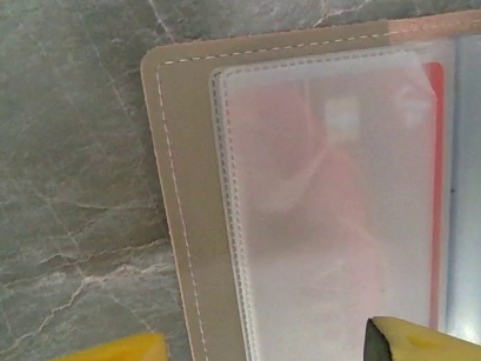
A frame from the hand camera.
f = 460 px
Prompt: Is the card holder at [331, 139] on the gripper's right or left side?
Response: I'm going with right.

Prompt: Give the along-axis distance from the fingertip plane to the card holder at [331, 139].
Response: Around 35 millimeters to go.

